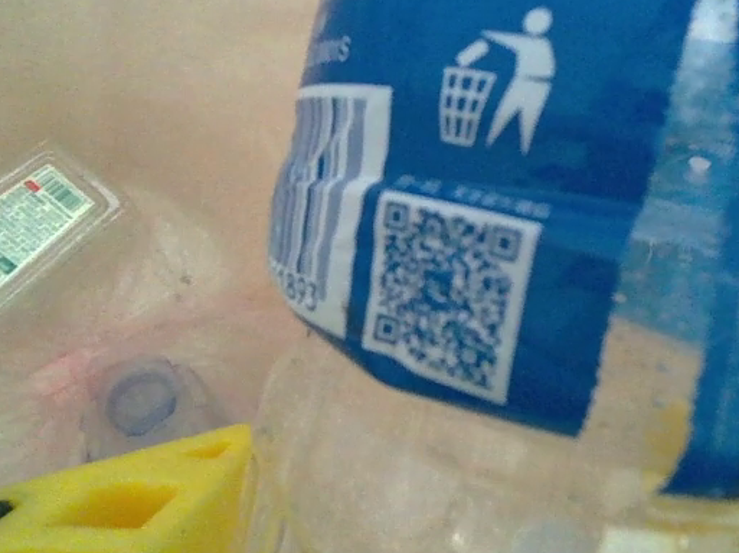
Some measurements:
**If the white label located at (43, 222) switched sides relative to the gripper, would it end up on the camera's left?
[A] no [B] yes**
[A]

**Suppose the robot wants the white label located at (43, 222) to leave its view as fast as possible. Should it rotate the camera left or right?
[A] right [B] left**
[A]

